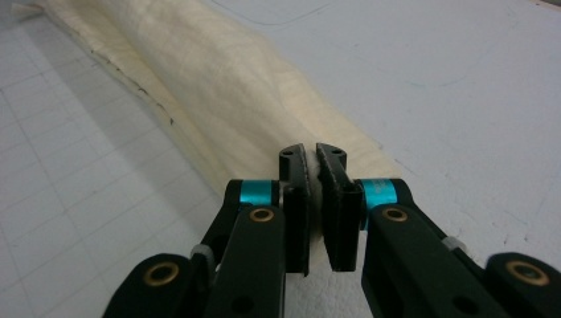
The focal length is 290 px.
Q1. Tell me how far into the scene point <13, 94> sits, measured from the camera. Use m. Round it. Just the number.
A1. 0.18

Q2. Need depth of point <69, 215> from the camera. Use m. Round it. Just the number.
A2. 0.13

Q3. Is the separation between point <222, 182> and the camera under 0.07 m? Write 1 for yes and 0 for no.
A3. 0

Q4. depth of point <19, 219>
Use m. Round it. Just the number.
A4. 0.13

Q5. Tell me the distance from the viewpoint to point <155, 294>. Use m. Round it. Just the number.
A5. 0.05

Q6. What is the depth value of point <413, 157>? Use m. Round it. Just the number.
A6. 0.16

Q7. Tell me the distance from the viewpoint to point <447, 212>. Use m. Round it. Just the number.
A7. 0.14

